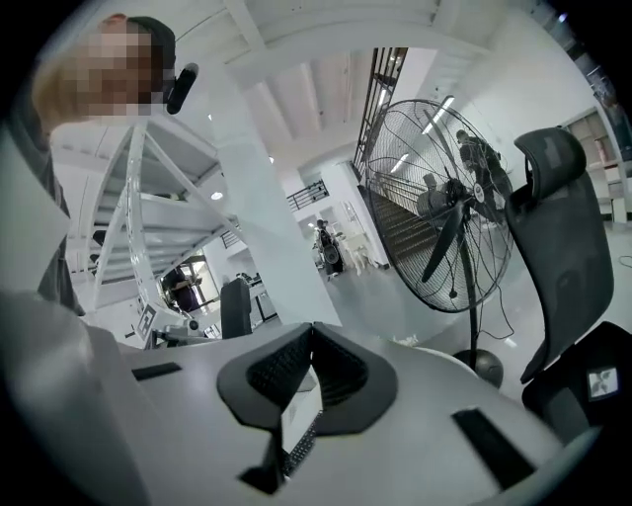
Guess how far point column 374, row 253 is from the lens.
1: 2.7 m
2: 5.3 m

1

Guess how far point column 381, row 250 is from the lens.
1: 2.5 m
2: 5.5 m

1

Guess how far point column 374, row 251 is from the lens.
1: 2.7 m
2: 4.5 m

1

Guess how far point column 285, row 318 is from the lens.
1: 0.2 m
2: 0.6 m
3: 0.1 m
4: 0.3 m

2

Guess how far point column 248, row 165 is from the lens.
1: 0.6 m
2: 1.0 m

1

